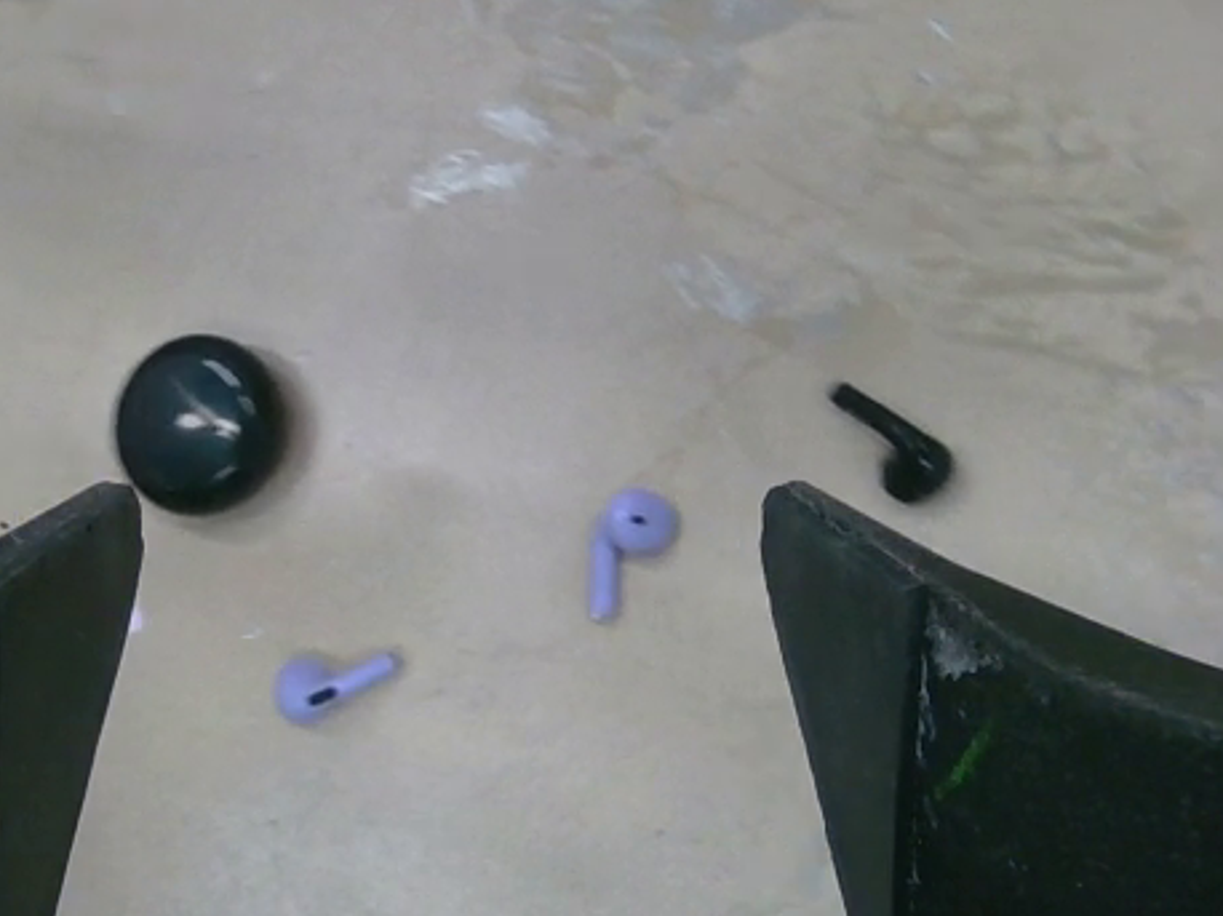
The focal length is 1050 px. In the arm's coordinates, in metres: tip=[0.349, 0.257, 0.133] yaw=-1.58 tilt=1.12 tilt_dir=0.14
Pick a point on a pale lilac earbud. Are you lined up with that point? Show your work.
Pale lilac earbud: pixel (639, 522)
Where the gripper would land if lowered straight down: (594, 551)
Offset right in the image ≈ 0.012 m
Offset up in the image ≈ 0.007 m
Image right, in the arm's axes = (cos(yaw), sin(yaw)) = (cos(-1.58), sin(-1.58)) = (-0.009, -1.000)
Image up, in the arm's axes = (-sin(yaw), cos(yaw)) = (1.000, -0.009)
Move = offset right × image right + offset up × image up = 0.012 × (-0.009, -1.000) + 0.007 × (1.000, -0.009) = (0.007, -0.012) m
Goal = tip + move = (0.349, 0.257) + (0.007, -0.012) = (0.356, 0.245) m
Distance to move = √(0.007² + (-0.012)²) = 0.014 m
Lined up (within 0.02 m)? 0.014 < 0.02, so yes
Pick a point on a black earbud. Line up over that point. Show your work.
Black earbud: pixel (917, 463)
Where the gripper would land if lowered straight down: (594, 551)
Offset right in the image ≈ 0.075 m
Offset up in the image ≈ 0.018 m
Image right, in the arm's axes = (cos(yaw), sin(yaw)) = (cos(-1.58), sin(-1.58)) = (-0.009, -1.000)
Image up, in the arm's axes = (-sin(yaw), cos(yaw)) = (1.000, -0.009)
Move = offset right × image right + offset up × image up = 0.075 × (-0.009, -1.000) + 0.018 × (1.000, -0.009) = (0.017, -0.075) m
Goal = tip + move = (0.349, 0.257) + (0.017, -0.075) = (0.366, 0.182) m
Distance to move = √(0.017² + (-0.075)²) = 0.077 m
Lined up before moving (within 0.02 m)? 0.077 ≥ 0.02, so no
